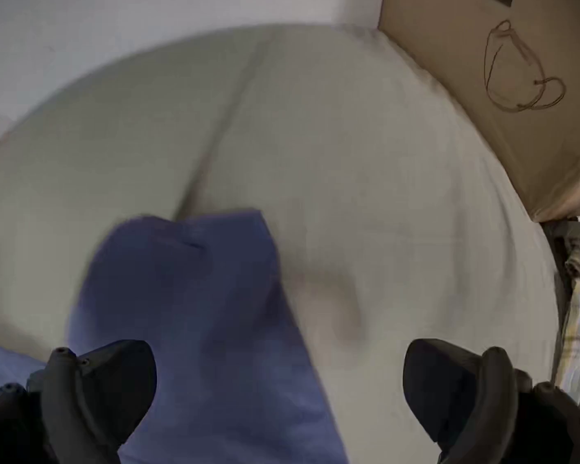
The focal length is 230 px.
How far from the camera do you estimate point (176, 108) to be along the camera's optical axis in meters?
0.209

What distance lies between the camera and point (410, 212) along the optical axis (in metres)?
0.159

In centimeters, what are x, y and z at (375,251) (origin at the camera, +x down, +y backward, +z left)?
(1.3, -14.4, -5.6)

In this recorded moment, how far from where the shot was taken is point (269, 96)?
0.712 feet

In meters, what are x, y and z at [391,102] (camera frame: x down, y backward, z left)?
(-0.150, -0.226, -0.118)

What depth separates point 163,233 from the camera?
0.148 metres

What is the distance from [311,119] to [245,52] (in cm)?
20.1

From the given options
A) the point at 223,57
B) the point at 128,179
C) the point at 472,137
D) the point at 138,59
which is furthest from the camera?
the point at 138,59

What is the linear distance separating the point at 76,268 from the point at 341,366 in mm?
200

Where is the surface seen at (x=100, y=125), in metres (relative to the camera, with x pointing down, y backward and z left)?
(-0.137, -0.206, 0.235)

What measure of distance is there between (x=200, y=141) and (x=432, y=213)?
0.201 m

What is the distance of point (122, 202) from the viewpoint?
15.4 centimetres

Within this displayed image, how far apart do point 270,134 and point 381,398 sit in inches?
8.27

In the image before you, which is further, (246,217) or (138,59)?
(138,59)

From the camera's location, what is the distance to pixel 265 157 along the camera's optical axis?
0.576 ft

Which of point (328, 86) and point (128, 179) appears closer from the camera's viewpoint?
point (128, 179)

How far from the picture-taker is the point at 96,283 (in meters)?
0.132

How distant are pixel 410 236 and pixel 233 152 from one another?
15.0cm

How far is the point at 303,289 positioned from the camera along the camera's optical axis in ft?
0.431

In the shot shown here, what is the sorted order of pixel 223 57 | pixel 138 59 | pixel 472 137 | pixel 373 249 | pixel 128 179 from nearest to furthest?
pixel 373 249 < pixel 128 179 < pixel 472 137 < pixel 223 57 < pixel 138 59

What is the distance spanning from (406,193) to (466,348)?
0.406 ft

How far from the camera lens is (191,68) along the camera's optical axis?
0.846 ft

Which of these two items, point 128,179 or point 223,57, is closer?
point 128,179
